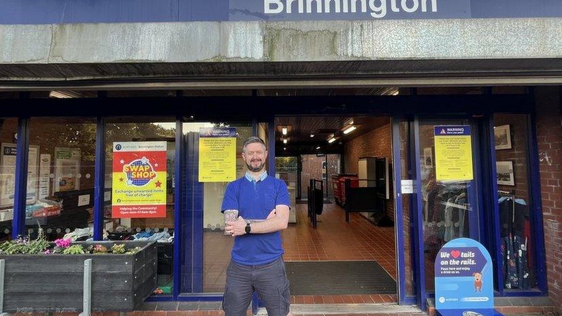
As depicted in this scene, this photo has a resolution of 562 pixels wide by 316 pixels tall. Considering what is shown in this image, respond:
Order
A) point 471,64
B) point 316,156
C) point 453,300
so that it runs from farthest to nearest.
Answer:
point 316,156 > point 453,300 > point 471,64

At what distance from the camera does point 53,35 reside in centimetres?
234

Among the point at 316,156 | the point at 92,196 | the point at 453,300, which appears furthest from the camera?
the point at 316,156

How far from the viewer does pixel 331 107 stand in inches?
141

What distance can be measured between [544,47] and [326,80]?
168 centimetres

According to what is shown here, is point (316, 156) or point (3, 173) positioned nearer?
point (3, 173)

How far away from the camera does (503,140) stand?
12.4 feet

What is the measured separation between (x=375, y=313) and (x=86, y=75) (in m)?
3.79

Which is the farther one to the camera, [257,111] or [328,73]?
[257,111]

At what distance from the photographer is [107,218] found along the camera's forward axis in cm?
368

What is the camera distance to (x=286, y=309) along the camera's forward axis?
7.77 feet

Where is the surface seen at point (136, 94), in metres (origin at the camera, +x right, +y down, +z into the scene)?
(-1.80, -0.80, 3.73)

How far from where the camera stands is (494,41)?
2.24 metres

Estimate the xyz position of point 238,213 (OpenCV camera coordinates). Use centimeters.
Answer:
(-34, 44, 237)

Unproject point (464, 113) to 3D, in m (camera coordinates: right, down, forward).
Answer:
(2.28, -0.55, 3.60)

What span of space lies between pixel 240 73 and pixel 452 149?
2.74 meters

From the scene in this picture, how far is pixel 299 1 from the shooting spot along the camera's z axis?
2.88 m

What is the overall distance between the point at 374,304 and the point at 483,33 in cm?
308

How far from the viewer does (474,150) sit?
11.9 ft

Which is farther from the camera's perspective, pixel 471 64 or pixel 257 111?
pixel 257 111

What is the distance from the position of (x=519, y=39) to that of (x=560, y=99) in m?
1.44

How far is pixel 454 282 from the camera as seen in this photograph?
3.24 meters

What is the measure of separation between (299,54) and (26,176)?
3.68m
